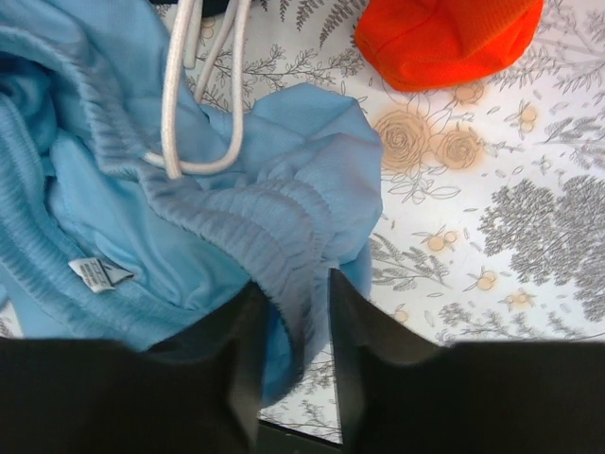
To center on the white drawstring at column 168, row 161, the arm must translate left.
The axial distance from the jaws to the white drawstring at column 168, row 161 is 7 centimetres.
